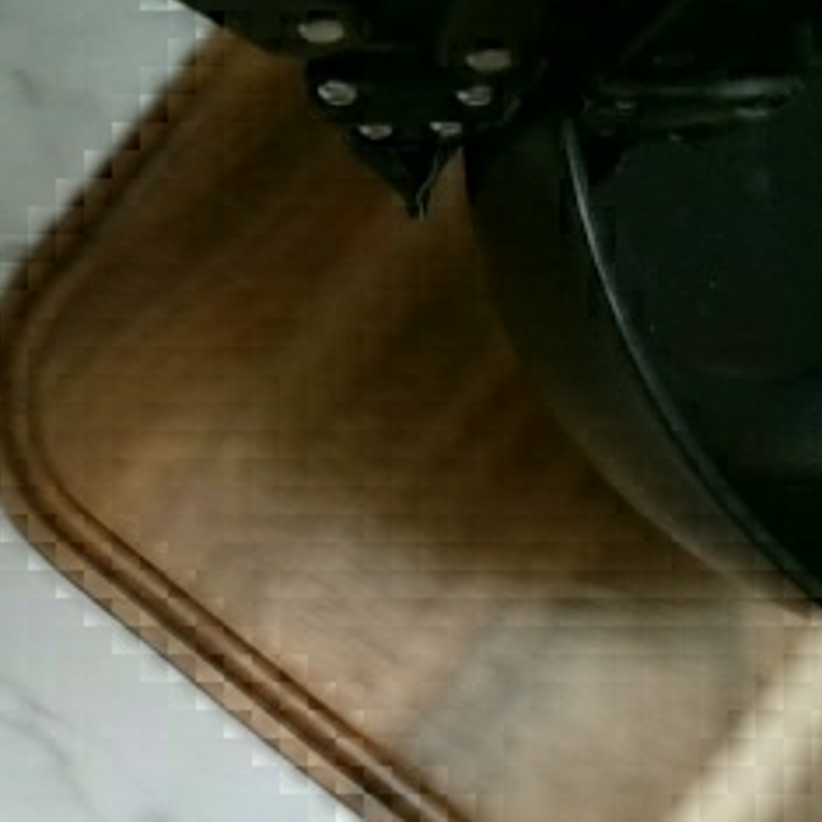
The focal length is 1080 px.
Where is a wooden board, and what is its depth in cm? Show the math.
Location: (285, 466)
Opposite edges: (69, 214), (725, 749)
Span in the image = sqrt((725 - 69)^2 + (749 - 214)^2) = 846 px
True span: about 21.8 cm
Depth = focal length * true span / span in the image = 1080 * 21.8 / 846 = 27.8 cm
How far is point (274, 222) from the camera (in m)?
0.283
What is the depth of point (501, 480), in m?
0.279
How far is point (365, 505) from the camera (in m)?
0.277
